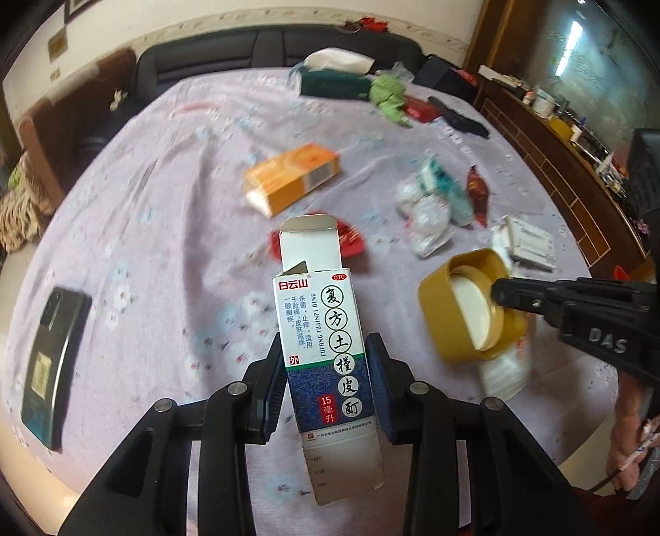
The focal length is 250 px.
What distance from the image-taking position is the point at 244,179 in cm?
23.7

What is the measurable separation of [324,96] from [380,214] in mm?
319

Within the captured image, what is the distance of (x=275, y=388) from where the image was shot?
0.085m

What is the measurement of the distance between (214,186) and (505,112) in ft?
4.087

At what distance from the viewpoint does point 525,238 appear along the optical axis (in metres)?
0.235

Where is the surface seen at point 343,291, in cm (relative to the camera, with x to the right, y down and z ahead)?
(0.6, 0.8, 11.2)

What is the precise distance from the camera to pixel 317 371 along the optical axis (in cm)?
10.0

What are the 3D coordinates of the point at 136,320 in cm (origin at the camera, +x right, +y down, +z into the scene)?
(-16.1, 3.9, 16.4)

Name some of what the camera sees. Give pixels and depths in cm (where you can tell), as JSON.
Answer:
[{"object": "dark green tissue box", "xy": [334, 82], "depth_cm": 38.0}, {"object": "orange box", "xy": [292, 177], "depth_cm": 23.6}, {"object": "pale lilac flowered cloth", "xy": [164, 165], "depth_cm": 26.4}, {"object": "green crumpled cloth", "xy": [387, 95], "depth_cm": 38.1}, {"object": "dark phone", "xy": [53, 367]}, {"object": "lid", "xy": [466, 304]}]

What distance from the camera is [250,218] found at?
23.1cm

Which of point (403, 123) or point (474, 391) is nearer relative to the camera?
point (474, 391)

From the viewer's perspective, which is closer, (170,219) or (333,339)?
(333,339)

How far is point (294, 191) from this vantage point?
24.1 centimetres

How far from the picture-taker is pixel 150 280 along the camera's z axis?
0.184 m

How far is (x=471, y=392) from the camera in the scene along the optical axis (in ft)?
0.553

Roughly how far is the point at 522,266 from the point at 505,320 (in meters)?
0.175

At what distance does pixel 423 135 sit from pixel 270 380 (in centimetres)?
44.0

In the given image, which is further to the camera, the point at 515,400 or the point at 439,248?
the point at 439,248
